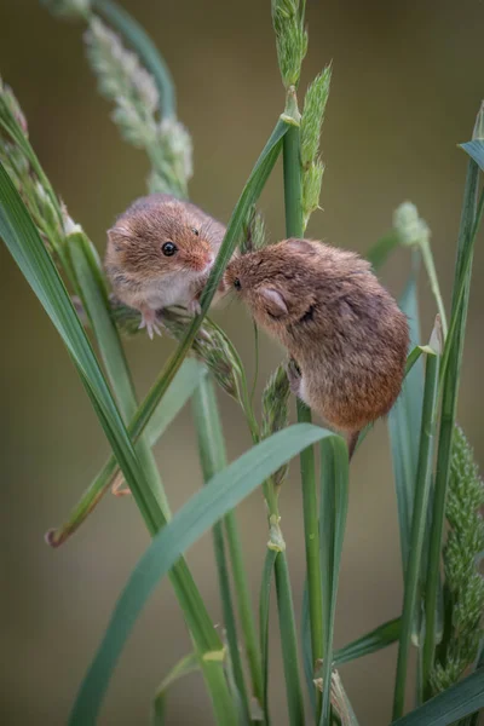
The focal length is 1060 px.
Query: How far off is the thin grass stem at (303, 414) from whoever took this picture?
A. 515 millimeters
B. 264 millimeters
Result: B. 264 millimeters
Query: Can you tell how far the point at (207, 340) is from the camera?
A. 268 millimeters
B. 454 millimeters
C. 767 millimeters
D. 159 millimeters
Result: A. 268 millimeters
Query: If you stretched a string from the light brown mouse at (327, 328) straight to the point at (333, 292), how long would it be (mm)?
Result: 10 millimeters
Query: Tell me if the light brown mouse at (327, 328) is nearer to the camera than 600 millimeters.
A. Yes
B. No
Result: A. Yes
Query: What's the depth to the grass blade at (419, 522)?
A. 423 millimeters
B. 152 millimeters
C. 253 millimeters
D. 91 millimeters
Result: C. 253 millimeters
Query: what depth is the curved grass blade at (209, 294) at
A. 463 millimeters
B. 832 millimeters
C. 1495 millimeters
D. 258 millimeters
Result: D. 258 millimeters
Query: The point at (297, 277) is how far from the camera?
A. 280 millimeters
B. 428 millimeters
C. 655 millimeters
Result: A. 280 millimeters
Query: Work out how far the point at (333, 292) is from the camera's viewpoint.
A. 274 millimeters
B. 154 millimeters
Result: A. 274 millimeters
